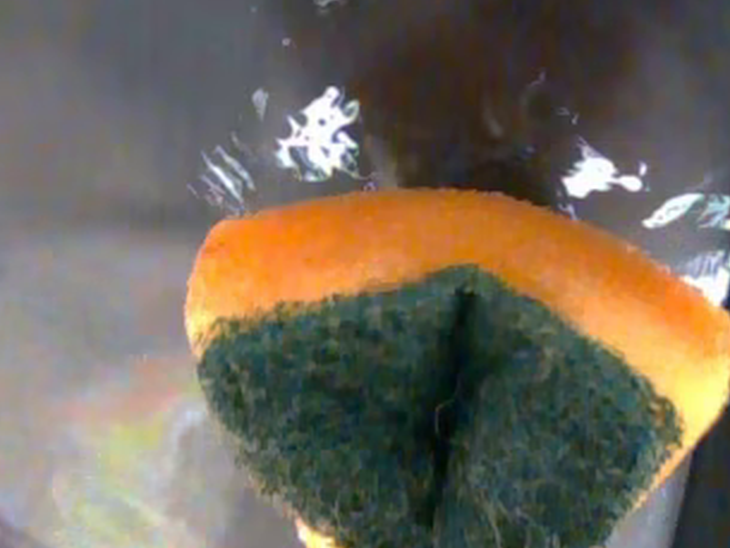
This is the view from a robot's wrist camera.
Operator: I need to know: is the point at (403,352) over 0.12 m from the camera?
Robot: No
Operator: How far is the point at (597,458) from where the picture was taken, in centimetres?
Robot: 7.5
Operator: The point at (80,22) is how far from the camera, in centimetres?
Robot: 12.5
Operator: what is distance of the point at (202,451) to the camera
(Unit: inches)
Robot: 6.3
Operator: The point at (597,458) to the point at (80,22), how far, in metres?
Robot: 0.101
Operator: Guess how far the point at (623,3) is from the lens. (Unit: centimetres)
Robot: 10.6
